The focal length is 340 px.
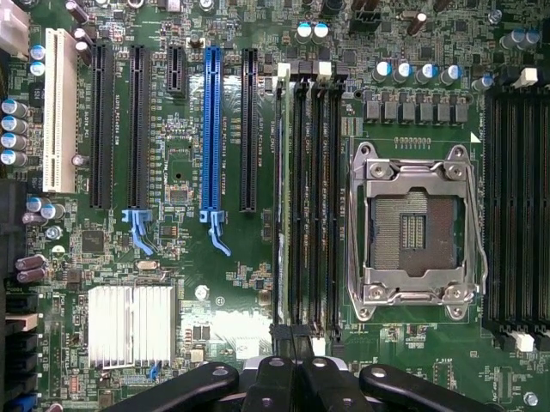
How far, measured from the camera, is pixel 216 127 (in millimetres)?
187

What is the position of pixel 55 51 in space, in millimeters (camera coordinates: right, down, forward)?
(-117, -85, 179)

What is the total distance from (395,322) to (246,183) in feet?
0.39

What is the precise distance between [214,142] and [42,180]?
0.10m

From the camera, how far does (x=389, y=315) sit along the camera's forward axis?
199 mm

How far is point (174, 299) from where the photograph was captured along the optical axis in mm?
190

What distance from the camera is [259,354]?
7.69 inches

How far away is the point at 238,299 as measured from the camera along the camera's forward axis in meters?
0.20

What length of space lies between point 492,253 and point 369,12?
0.16 metres

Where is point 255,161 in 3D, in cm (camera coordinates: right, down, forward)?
(-1.1, -2.8, 19.4)

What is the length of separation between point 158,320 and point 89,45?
15.8 cm

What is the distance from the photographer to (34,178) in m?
0.18

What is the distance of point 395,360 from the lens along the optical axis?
19.9cm

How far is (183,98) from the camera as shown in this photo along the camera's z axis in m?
0.19

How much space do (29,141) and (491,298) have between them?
0.28 meters

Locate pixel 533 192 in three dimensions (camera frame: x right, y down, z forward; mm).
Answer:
(156, -10, 202)

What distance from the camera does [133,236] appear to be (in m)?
0.18

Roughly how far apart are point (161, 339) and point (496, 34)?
0.27 meters
